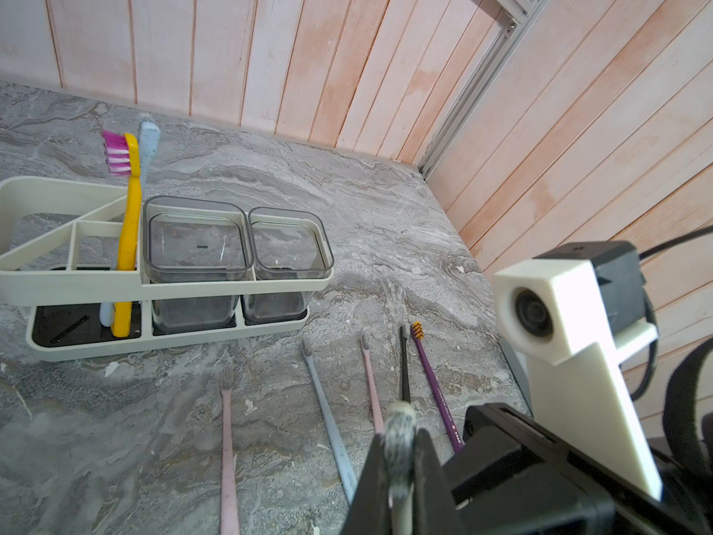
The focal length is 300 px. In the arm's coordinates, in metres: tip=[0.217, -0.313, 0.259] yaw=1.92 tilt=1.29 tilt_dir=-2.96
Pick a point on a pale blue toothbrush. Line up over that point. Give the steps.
Pale blue toothbrush: pixel (149, 138)
Spot straight below the gripper: (252, 531)
Error right in the image ≈ -0.149 m
Error up in the image ≈ 0.156 m
Image right, in the arm's axes = (cos(yaw), sin(yaw)) = (cos(1.92), sin(1.92)) = (-0.342, 0.940)
Image up, in the arm's axes = (-sin(yaw), cos(yaw)) = (-0.940, -0.342)
Move = error right · image right + error up · image up = -0.149 · (-0.342, 0.940) + 0.156 · (-0.940, -0.342) = (-0.096, -0.193) m
Goal = tip + move = (0.217, -0.313) + (-0.096, -0.193) = (0.121, -0.506) m
Length of the move = √((-0.096)² + (-0.193)²) = 0.216 m
Lined up before the move (within 0.02 m)? 0.216 ≥ 0.02, so no
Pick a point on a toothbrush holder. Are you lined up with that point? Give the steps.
Toothbrush holder: pixel (73, 282)
Spot straight below the gripper: (252, 531)
Error right in the image ≈ -0.165 m
Error up in the image ≈ 0.100 m
Image right, in the arm's axes = (cos(yaw), sin(yaw)) = (cos(1.92), sin(1.92)) = (-0.342, 0.940)
Image up, in the arm's axes = (-sin(yaw), cos(yaw)) = (-0.940, -0.342)
Move = error right · image right + error up · image up = -0.165 · (-0.342, 0.940) + 0.100 · (-0.940, -0.342) = (-0.038, -0.189) m
Goal = tip + move = (0.217, -0.313) + (-0.038, -0.189) = (0.179, -0.502) m
Length of the move = √((-0.038)² + (-0.189)²) = 0.193 m
Lined up (within 0.02 m)? 0.193 ≥ 0.02, so no
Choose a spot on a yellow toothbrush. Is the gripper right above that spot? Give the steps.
Yellow toothbrush: pixel (129, 222)
Spot straight below the gripper: (252, 531)
Error right in the image ≈ -0.152 m
Error up in the image ≈ 0.135 m
Image right, in the arm's axes = (cos(yaw), sin(yaw)) = (cos(1.92), sin(1.92)) = (-0.342, 0.940)
Image up, in the arm's axes = (-sin(yaw), cos(yaw)) = (-0.940, -0.342)
Move = error right · image right + error up · image up = -0.152 · (-0.342, 0.940) + 0.135 · (-0.940, -0.342) = (-0.075, -0.189) m
Goal = tip + move = (0.217, -0.313) + (-0.075, -0.189) = (0.142, -0.502) m
Length of the move = √((-0.075)² + (-0.189)²) = 0.203 m
Lined up (within 0.02 m)? 0.203 ≥ 0.02, so no
